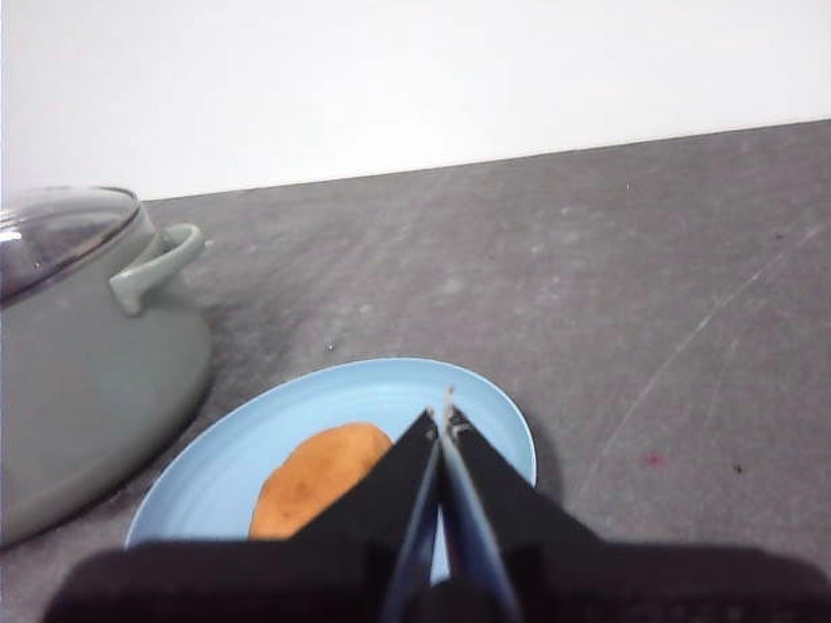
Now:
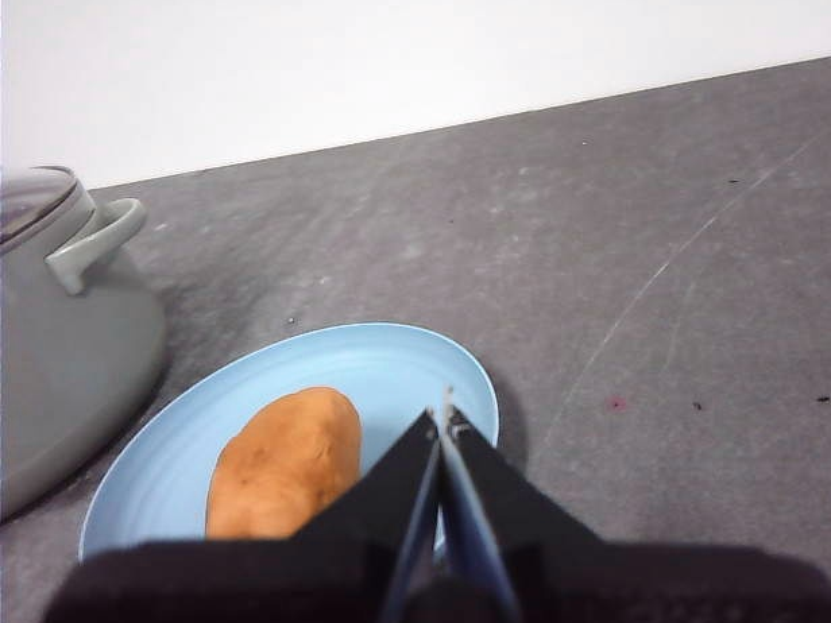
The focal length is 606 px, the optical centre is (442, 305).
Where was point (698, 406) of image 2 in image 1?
[738, 469]
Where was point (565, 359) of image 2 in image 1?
[603, 409]
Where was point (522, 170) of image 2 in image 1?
[565, 210]
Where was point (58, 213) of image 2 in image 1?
[122, 237]
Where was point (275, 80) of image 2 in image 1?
[327, 107]
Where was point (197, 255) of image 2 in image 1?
[242, 275]
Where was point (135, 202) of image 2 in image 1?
[193, 230]
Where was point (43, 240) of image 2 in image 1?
[108, 262]
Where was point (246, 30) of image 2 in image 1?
[302, 59]
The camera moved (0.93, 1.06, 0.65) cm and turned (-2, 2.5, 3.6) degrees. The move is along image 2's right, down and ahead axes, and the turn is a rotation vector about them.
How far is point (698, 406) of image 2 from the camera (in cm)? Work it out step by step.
In image 1: (738, 469)
Lens distortion: small
Corrected for the turn = (738, 469) rotated by (2, -2.5, -3.6) degrees = (712, 426)
Parallax in y = 426 - 406 = 20 px
Pixels from centre = 426 - 305 = 121 px
Depth = (focal length * move down - pixels from centre * move ahead) / parallax = (606 * 1.06 - 121 * 0.65) / 20 = (642.36 - 78.65) / 20 = 563.71 / 20 = 28.2 cm
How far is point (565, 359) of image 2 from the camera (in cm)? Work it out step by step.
In image 1: (603, 409)
Lens distortion: small
Corrected for the turn = (603, 409) rotated by (2, -2.5, -3.6) degrees = (580, 377)
Parallax in y = 377 - 359 = 18 px
Pixels from centre = 377 - 305 = 72 px
Depth = (focal length * move down - pixels from centre * move ahead) / parallax = (606 * 1.06 - 72 * 0.65) / 18 = (642.36 - 46.8) / 18 = 595.56 / 18 = 33.1 cm
